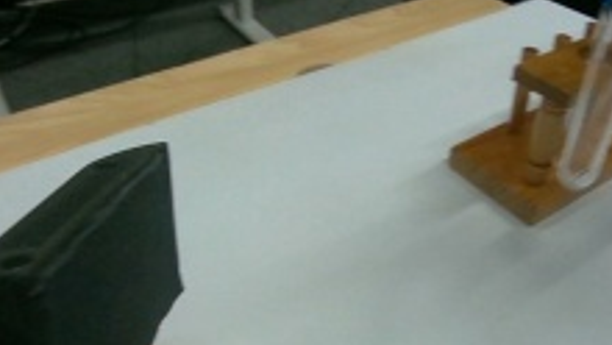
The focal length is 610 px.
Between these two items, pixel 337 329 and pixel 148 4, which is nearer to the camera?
pixel 337 329

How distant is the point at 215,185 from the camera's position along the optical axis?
14.11 inches

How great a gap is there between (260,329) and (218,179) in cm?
11.2

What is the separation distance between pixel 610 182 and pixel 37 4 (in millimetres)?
2071

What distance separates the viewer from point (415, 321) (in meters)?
0.279

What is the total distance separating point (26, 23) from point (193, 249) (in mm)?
1880

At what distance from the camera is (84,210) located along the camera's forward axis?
0.078m

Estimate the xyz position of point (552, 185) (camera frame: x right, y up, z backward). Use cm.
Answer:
(13.9, -0.7, -33.0)

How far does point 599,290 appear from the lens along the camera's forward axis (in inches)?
11.35

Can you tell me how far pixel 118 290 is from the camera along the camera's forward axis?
81 millimetres

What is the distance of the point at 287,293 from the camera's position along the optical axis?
0.294 m

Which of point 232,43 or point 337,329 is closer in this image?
point 337,329

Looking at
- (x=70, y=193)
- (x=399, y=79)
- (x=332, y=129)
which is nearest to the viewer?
(x=70, y=193)

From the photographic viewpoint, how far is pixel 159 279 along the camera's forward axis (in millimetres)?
92

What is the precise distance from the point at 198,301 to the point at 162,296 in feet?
0.675

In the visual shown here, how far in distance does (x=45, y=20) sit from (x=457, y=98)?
6.085 ft

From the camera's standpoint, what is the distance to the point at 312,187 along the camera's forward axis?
35.5cm

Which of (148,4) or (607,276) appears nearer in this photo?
(607,276)

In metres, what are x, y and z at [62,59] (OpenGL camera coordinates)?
(-0.691, 0.324, -1.789)

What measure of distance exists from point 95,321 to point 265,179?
28.7 centimetres

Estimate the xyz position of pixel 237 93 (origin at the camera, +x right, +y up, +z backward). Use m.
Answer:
(-0.052, 0.062, -0.480)

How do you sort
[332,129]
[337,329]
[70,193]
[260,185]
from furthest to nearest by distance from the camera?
[332,129] → [260,185] → [337,329] → [70,193]

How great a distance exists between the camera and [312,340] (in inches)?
10.75
